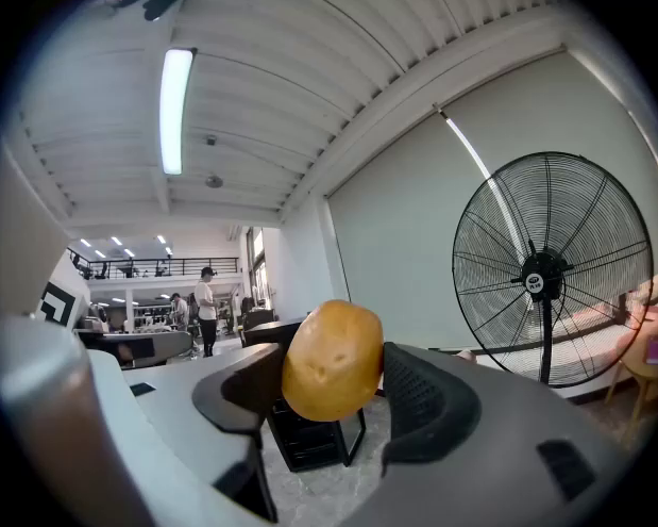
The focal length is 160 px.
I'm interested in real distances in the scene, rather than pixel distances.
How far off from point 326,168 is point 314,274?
149.0cm

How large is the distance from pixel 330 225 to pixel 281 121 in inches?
57.55

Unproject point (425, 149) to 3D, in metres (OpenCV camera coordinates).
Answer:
(0.953, -1.128, 1.249)

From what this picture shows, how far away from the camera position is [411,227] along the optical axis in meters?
1.450

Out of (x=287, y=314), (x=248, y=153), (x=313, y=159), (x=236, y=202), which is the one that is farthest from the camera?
(x=287, y=314)

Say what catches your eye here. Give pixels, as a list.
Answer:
- large standing fan (544, 266)
- black fridge (301, 427)
- yellow-brown potato (334, 359)

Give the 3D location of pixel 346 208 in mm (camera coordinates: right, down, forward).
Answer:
(233, -760, 2130)

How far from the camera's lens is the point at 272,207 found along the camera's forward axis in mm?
2978

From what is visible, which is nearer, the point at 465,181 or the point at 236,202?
the point at 465,181

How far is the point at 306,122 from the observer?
149.4 centimetres

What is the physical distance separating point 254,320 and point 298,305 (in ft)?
2.924

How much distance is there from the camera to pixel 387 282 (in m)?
1.684

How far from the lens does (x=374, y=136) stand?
151.2 cm

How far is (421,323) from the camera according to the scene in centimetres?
138.8

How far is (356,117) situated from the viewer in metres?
1.503

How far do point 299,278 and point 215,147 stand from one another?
7.313 ft

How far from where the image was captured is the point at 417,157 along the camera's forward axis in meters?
1.331

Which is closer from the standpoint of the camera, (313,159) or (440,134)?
(440,134)
